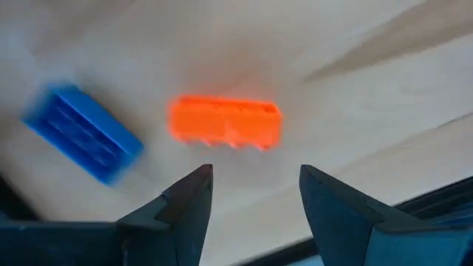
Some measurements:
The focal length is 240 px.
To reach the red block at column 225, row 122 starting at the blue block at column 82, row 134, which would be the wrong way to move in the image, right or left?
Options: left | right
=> left
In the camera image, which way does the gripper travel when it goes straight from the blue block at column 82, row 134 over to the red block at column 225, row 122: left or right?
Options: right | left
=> right
